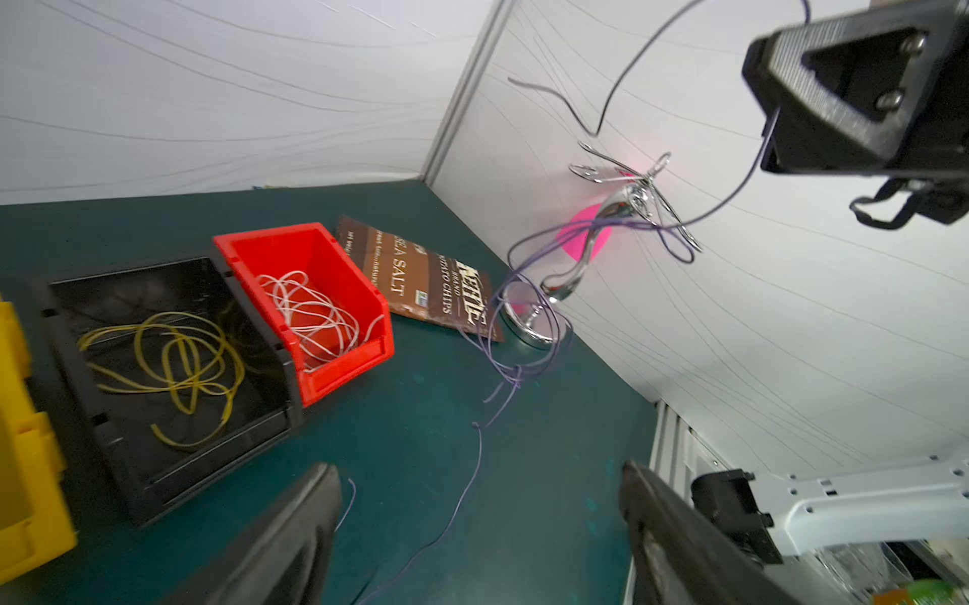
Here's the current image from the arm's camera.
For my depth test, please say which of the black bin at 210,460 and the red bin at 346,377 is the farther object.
the red bin
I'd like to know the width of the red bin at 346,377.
11.8 centimetres
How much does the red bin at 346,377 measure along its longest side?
18.5 centimetres
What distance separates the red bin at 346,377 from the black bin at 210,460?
12.7 centimetres
